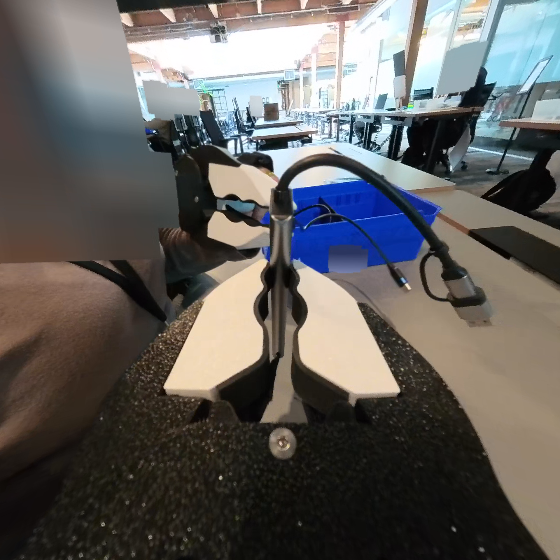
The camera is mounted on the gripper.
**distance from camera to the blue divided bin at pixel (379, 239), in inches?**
15.7 inches

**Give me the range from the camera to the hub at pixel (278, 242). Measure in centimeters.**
10.3 centimeters

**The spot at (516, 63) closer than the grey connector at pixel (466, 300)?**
no

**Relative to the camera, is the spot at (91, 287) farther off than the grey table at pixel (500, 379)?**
no

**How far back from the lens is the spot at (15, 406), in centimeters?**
16.0 centimeters

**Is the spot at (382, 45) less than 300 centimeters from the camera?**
no

